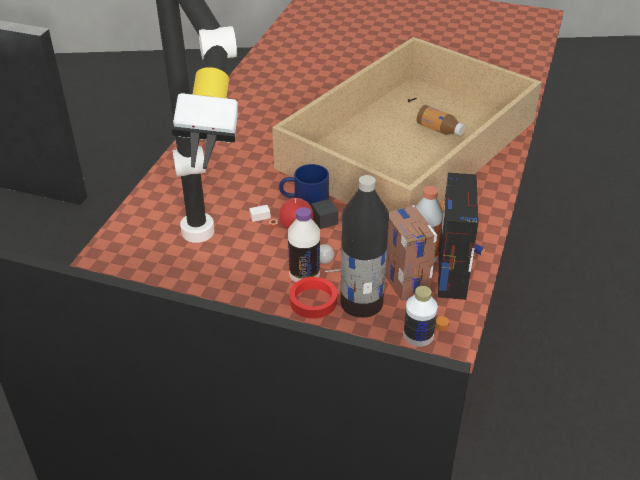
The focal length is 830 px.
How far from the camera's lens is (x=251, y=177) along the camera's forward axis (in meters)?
2.039

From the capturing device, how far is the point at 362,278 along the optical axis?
1.605 meters

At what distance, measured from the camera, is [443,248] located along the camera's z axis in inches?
65.00

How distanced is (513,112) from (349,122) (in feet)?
1.407

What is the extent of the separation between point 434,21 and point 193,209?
4.149ft

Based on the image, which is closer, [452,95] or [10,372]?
[10,372]

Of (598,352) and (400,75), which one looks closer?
(400,75)

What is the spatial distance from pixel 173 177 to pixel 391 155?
547 millimetres

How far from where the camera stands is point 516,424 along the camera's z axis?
240.2cm

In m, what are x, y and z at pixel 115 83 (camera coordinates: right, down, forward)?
(-0.956, -0.732, 3.888)

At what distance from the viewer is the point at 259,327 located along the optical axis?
129.2cm

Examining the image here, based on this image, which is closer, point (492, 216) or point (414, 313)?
point (414, 313)

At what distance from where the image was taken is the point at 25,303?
1457mm

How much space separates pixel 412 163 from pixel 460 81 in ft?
1.214

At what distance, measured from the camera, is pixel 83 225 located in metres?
3.093

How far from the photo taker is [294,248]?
66.67 inches

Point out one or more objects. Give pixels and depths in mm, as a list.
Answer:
- box (457, 235): 1605 mm

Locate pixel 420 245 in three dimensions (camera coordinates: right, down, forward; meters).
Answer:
(0.196, 0.011, 1.625)
